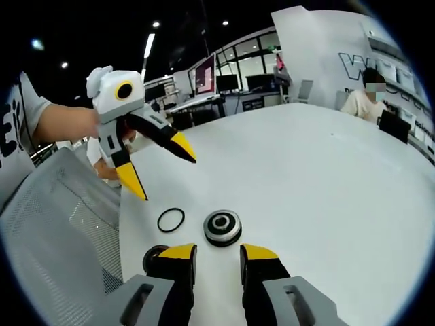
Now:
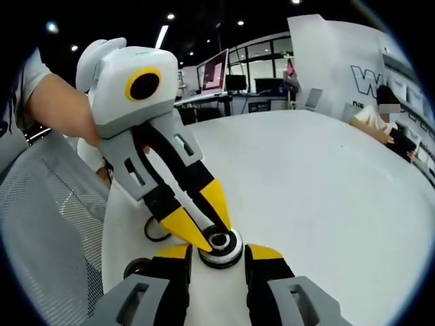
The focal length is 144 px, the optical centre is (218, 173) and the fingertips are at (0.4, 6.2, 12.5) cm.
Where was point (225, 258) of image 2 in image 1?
[226, 236]
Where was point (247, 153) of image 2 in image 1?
[242, 150]
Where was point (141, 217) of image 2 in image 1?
[153, 215]
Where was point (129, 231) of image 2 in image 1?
[144, 229]
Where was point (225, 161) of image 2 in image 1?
[222, 160]
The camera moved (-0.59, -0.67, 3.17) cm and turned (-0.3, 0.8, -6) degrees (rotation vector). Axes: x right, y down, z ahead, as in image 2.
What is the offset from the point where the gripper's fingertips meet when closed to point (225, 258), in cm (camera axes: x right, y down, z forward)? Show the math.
Match in image 1: (226, 236)
Lens distortion: too large to triangulate
Depth by eye ≈ 10.6 cm
Right of the camera ≈ 0.6 cm
Down from the camera ≈ 7.2 cm
Offset = (right, down, depth) - fingertips = (0.6, 7.2, 10.6) - (0.4, 6.2, 12.5) = (0.2, 1.0, -1.9) cm
Would the fingertips close on that exact spot? maybe
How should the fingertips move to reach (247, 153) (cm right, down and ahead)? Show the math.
Match in image 1: (242, 150)
Lens distortion: small
Corrected for the turn = (242, 150) rotated by (0.3, -0.8, 6) degrees = (242, 152)
Parallax in x = 242 - 247 = -5 px, too small to triangulate
Depth by eye ≈ 29.9 cm
Right of the camera ≈ 6.2 cm
Down from the camera ≈ -4.3 cm
Offset = (right, down, depth) - fingertips = (6.2, -4.3, 29.9) - (0.4, 6.2, 12.5) = (5.8, -10.5, 17.4) cm
Would the fingertips close on that exact spot? no
